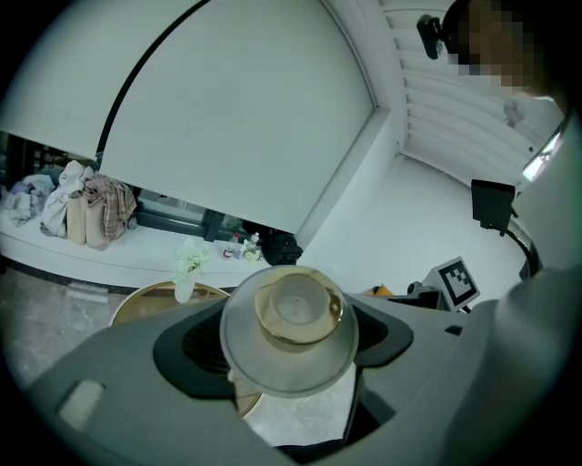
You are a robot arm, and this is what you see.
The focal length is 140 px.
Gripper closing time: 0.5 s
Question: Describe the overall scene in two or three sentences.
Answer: A wide-angle view shows a gripper in front of a pale round object with a shiny golden section, inside a white room. Behind it, large light-coloured blinds hang above a white ledge holding a pile of clothes or fabric, some small items and a dark bundle. A person with a blurred face is partly visible at the upper right.

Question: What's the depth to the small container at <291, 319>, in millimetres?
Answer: about 74 mm

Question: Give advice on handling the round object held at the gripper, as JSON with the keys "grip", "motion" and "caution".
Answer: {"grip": "gentle and even on both sides", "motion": "slow and steady, keeping it level", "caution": "avoid squeezing hard or knocking it, as it may be fragile"}

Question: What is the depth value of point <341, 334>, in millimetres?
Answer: about 76 mm

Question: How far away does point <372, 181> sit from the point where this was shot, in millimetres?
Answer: about 1754 mm

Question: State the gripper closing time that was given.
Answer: The gripper closing time is 0.5 s.

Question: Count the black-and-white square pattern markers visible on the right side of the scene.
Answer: One marker

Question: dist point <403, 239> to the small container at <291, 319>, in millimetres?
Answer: about 2438 mm

